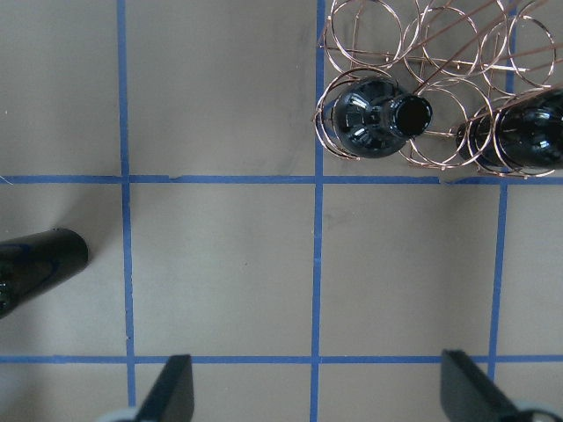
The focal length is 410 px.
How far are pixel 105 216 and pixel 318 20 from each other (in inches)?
14.26

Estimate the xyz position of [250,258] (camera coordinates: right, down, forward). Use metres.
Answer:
(-0.043, 0.062, 0.529)

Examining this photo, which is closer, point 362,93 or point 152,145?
point 362,93

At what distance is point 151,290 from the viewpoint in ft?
1.749

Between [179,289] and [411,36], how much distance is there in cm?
43.3

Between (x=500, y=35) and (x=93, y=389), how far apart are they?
2.275 ft

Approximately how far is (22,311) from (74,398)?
5.34 inches

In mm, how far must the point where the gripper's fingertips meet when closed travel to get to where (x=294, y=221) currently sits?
367

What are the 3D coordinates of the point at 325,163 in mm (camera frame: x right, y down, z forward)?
(54, -61, 517)

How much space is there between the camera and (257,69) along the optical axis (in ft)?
1.650

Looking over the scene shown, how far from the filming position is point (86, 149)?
51.2 cm

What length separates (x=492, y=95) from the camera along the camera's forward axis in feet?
1.671

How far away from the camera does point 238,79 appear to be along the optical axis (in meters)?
0.504

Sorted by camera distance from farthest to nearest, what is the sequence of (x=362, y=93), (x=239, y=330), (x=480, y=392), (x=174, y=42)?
(x=239, y=330)
(x=174, y=42)
(x=362, y=93)
(x=480, y=392)

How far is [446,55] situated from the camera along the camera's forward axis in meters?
0.505

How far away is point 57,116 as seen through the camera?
507 mm

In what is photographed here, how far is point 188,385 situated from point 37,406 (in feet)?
1.793

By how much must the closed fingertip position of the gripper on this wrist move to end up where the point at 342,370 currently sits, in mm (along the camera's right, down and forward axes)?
(68, 156, 387)

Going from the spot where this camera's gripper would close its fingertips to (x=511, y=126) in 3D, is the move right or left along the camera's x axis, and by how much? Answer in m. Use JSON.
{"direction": "right", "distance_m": 0.202}

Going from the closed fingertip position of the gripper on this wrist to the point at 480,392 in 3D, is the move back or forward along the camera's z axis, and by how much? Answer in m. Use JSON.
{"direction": "back", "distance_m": 0.045}

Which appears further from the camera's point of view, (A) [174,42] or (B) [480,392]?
(A) [174,42]

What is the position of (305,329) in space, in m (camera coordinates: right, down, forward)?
(0.030, 0.156, 0.540)

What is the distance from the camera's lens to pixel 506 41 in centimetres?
43.4

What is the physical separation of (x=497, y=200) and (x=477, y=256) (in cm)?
7.7

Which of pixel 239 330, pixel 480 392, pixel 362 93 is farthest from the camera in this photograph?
pixel 239 330

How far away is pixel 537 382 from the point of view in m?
0.552

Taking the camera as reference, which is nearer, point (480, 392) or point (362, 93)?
point (480, 392)
